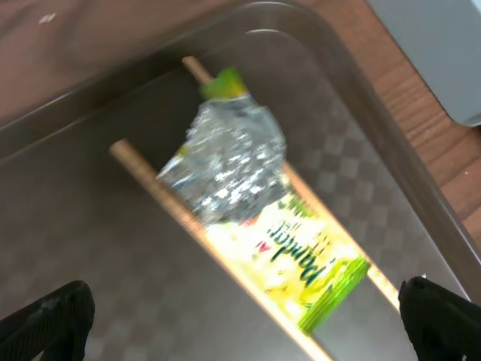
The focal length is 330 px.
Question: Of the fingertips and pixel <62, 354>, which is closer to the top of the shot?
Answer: the fingertips

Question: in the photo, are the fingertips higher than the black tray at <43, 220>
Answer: no

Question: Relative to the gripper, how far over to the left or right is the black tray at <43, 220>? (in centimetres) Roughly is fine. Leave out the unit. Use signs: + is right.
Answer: -12

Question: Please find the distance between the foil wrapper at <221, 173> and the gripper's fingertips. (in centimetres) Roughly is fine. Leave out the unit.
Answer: 8

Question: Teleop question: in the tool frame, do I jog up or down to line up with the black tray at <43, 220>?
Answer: down

